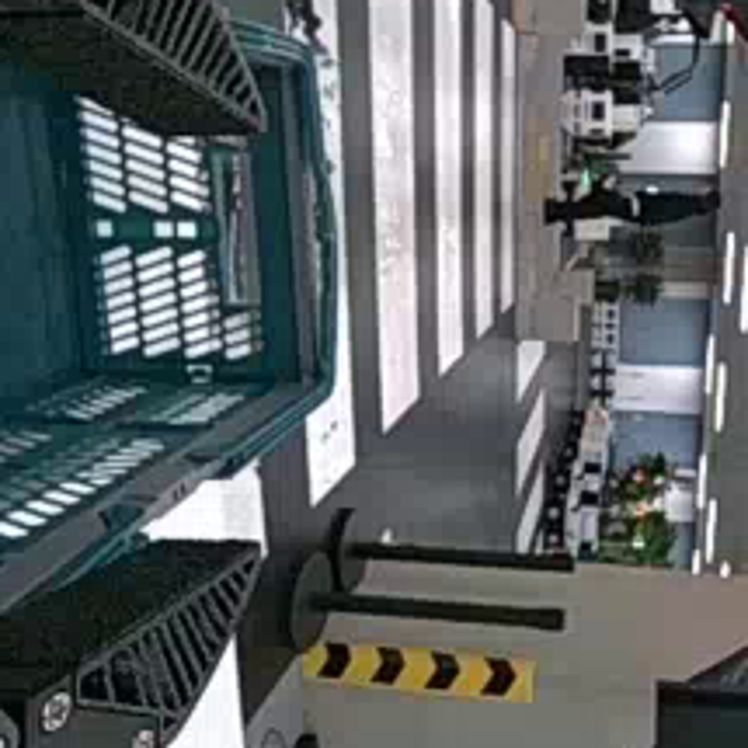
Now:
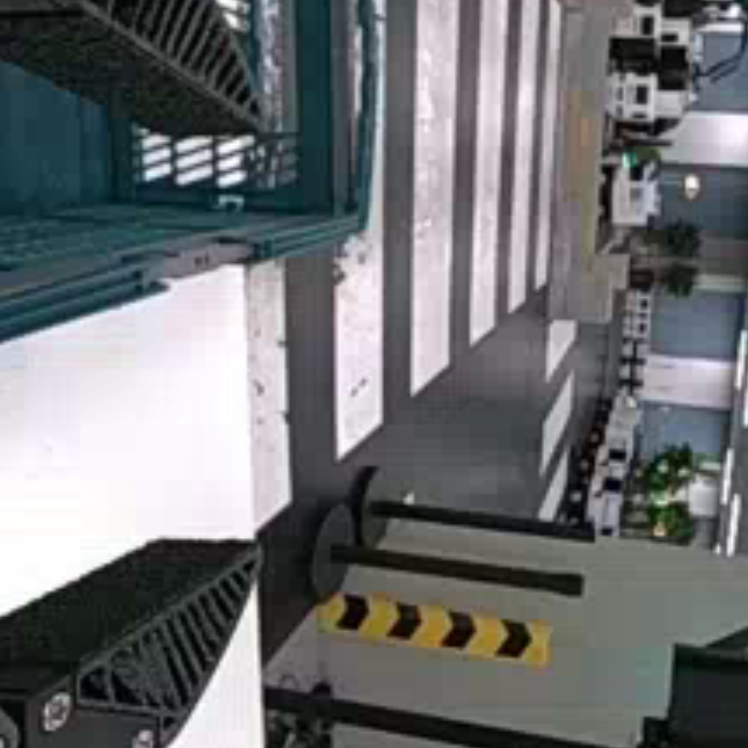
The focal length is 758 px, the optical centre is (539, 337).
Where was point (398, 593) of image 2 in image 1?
[379, 637]
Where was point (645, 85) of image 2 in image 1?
[601, 101]
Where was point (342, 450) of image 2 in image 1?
[316, 495]
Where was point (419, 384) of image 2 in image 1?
[390, 422]
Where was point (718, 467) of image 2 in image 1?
[693, 473]
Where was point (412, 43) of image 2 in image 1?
[367, 83]
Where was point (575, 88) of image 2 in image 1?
[532, 112]
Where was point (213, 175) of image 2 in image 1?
[181, 347]
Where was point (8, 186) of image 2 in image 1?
out of view
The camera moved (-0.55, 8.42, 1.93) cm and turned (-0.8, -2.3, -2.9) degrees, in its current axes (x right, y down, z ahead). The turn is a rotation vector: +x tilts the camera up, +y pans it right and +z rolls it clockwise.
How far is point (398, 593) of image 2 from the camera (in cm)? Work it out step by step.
Same point in image 1: (379, 637)
Lens distortion: small
Corrected for the turn = (379, 637) rotated by (0.8, 2.3, 2.9) degrees = (397, 615)
Disparity in y = 615 - 593 = 22 px
Pixels from centre = 615 - 337 = 278 px
Depth = (focal length × move down - pixels from centre × move ahead) / disparity = (758 × 8.42 - 278 × 1.93) / 22 = (6382.36 - 536.54) / 22 = 5845.82 / 22 = 265.7 cm
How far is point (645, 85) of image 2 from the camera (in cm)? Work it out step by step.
Same point in image 1: (601, 101)
Lens distortion: small
Corrected for the turn = (601, 101) rotated by (0.8, 2.3, 2.9) degrees = (644, 93)
Disparity in y = 93 - 85 = 8 px, too small to triangulate
Estimated depth ≈ 857.4 cm
